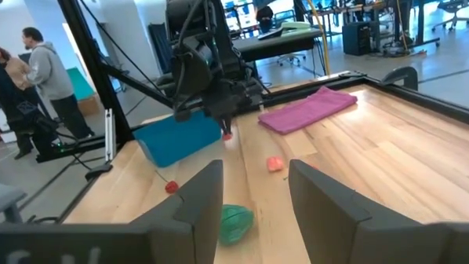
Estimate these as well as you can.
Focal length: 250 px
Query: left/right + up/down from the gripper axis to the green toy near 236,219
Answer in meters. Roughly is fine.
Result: 0.01 m left and 0.16 m down.
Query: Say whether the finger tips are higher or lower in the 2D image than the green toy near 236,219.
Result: Higher.
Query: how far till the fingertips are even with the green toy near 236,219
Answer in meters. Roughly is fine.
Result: ~0.15 m.
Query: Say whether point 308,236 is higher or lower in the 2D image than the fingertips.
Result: Lower.
